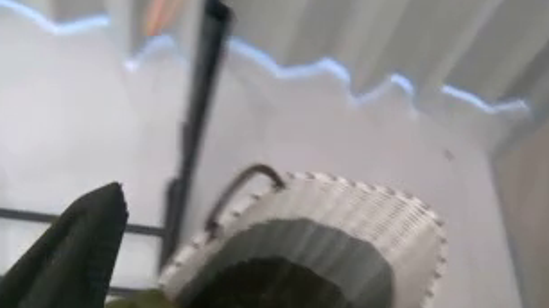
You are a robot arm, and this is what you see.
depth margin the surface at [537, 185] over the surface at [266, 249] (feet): 1.1
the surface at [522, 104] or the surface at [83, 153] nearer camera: surface at [83, 153]
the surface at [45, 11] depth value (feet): 4.7
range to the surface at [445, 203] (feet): 4.8
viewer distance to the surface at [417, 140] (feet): 5.1
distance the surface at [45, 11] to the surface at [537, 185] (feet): 4.1
